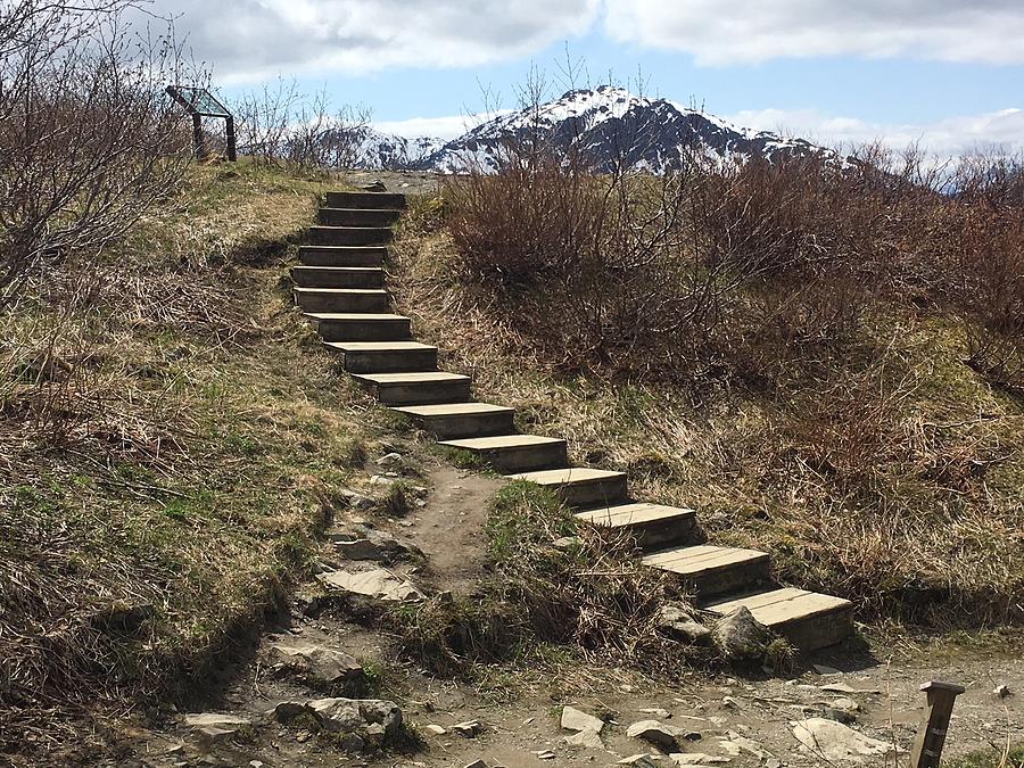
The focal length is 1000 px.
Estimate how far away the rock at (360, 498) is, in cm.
648.8
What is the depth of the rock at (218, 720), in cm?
428.9
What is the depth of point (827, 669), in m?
6.215
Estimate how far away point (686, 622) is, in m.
6.000
